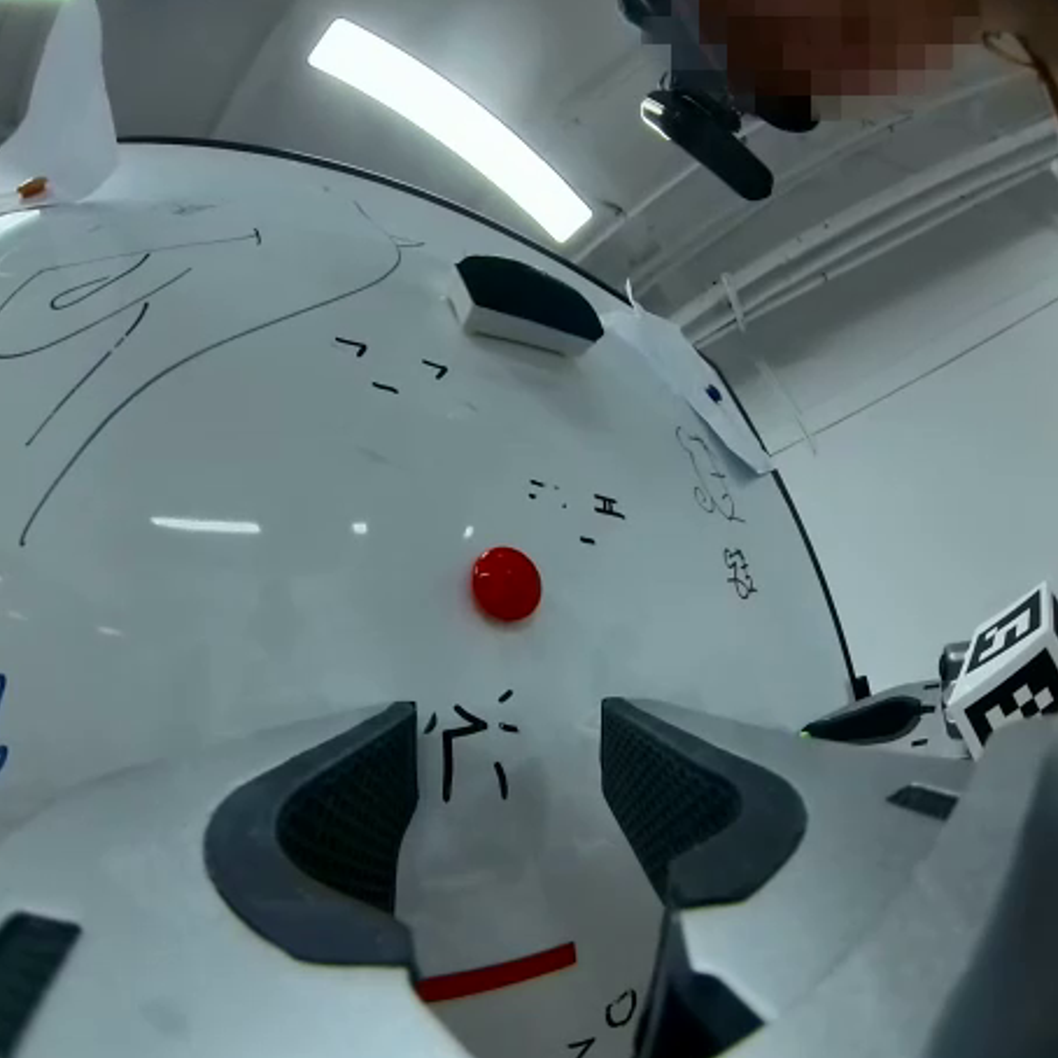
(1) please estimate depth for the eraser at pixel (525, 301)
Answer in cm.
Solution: About 21.0cm
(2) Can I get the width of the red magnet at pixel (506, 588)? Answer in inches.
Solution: About 1.1in
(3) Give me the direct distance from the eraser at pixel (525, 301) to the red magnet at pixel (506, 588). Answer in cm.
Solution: About 19.2cm
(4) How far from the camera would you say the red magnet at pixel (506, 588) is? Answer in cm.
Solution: About 13.4cm
